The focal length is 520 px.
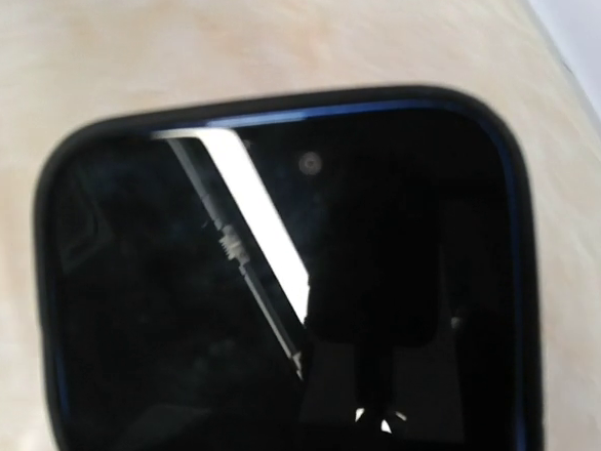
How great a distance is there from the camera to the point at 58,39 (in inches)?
10.03

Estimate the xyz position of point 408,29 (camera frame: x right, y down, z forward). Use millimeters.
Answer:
(74, -134, 343)

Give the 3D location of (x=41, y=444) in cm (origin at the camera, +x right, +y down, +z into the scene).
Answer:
(-11.0, 9.3, 19.8)

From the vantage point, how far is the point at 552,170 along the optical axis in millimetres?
350

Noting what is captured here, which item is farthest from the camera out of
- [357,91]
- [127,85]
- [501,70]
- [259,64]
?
[501,70]

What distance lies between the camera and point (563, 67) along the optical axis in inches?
15.73

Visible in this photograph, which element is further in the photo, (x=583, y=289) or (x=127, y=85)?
(x=583, y=289)

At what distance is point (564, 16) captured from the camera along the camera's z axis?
16.17 inches

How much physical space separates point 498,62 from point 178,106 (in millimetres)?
240

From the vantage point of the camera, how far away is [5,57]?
9.51 inches

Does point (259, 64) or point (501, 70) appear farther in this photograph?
point (501, 70)

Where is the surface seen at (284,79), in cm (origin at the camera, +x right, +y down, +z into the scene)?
(-0.9, -8.4, 29.4)

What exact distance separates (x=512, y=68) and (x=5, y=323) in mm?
367

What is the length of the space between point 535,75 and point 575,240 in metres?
0.132

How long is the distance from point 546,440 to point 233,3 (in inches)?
12.67

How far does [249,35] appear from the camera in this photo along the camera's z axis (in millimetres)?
296

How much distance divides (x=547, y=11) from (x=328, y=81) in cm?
25.4

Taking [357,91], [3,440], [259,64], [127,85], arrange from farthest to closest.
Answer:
[357,91] → [259,64] → [127,85] → [3,440]

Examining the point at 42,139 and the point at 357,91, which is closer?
the point at 42,139

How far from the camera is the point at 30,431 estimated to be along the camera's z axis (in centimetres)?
19.8

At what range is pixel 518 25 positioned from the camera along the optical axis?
390 mm

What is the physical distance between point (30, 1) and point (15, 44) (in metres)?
0.030

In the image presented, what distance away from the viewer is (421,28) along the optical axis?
13.66 inches
